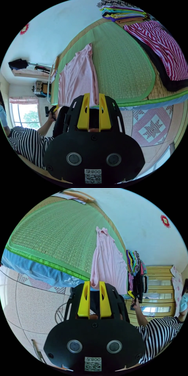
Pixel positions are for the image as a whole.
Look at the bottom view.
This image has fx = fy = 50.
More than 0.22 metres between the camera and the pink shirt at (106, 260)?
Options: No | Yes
Yes
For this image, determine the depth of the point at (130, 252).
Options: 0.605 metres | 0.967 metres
0.967 metres
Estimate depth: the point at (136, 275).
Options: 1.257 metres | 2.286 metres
1.257 metres
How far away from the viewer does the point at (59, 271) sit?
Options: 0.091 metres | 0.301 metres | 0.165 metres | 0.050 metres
0.165 metres
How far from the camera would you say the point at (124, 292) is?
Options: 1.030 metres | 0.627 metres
0.627 metres
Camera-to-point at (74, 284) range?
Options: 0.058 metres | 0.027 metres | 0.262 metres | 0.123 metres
0.262 metres
